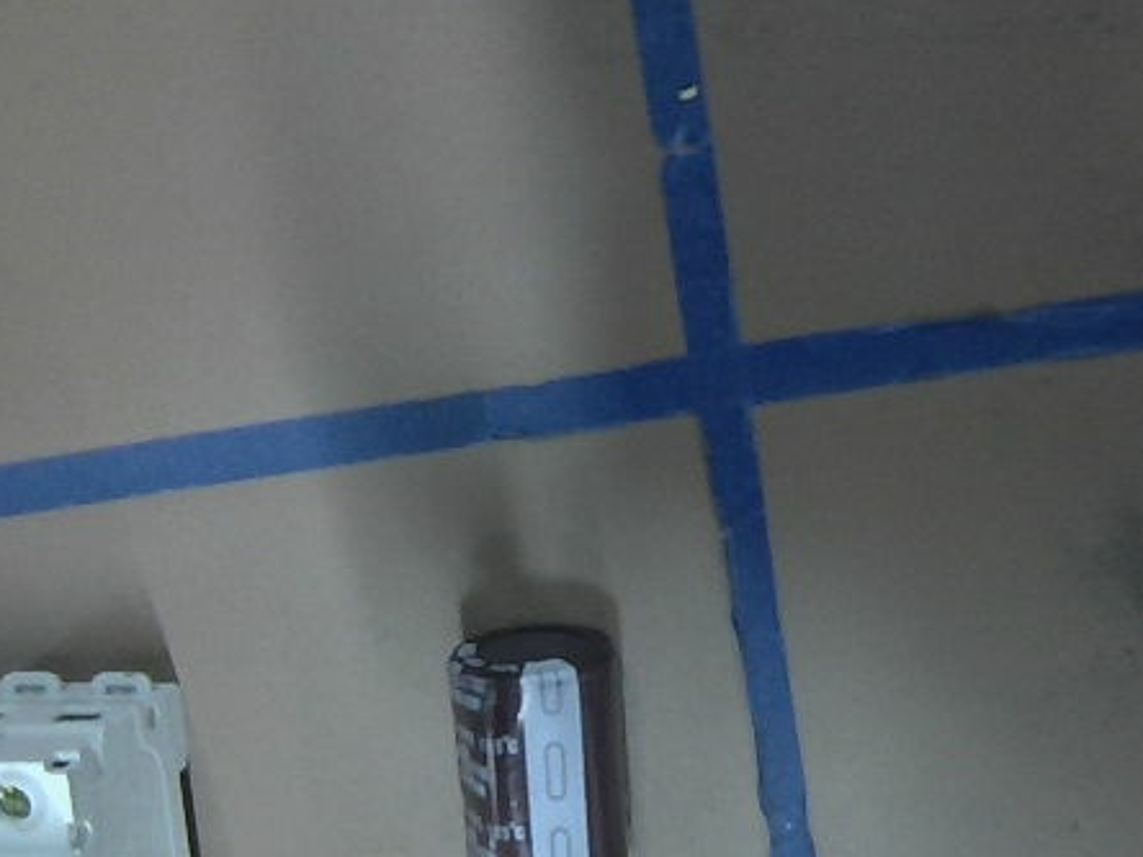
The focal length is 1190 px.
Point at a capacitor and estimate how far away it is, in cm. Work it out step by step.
Pixel: (536, 691)
Endpoints: (463, 792), (624, 775)
Size in pixels = √((624 - 463)² + (792 - 775)²) = 162 px
Real size ≈ 2.9 cm
Depth = focal length · real size / size in pixels = 1190 · 2.9 / 162 = 21.3 cm
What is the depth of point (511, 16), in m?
0.201
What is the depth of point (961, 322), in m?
0.213
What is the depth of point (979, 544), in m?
0.224
